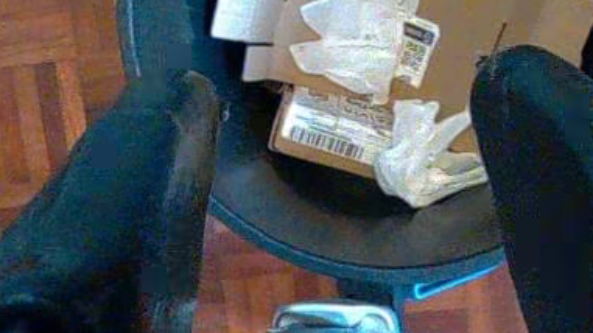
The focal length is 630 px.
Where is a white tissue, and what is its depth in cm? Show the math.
Pixel: (419, 171)
Edge pixels: (409, 99), (438, 199)
Span in pixels = sqrt((438 - 409)^2 + (199 - 99)^2) = 104 px
Physical span ≈ 7.2 cm
Distance from the camera = focal length * physical span / span in pixels = 630 * 7.2 / 104 = 43.6 cm
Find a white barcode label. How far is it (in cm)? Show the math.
Pixel: (422, 35)
Edge pixels: (412, 86), (422, 20)
Span in pixels = sqrt((422 - 412)^2 + (86 - 20)^2) = 67 px
Physical span ≈ 4.7 cm
Distance from the camera = focal length * physical span / span in pixels = 630 * 4.7 / 67 = 44.2 cm
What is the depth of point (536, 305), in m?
0.08
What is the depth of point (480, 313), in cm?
62.2
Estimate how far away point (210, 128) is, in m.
0.09
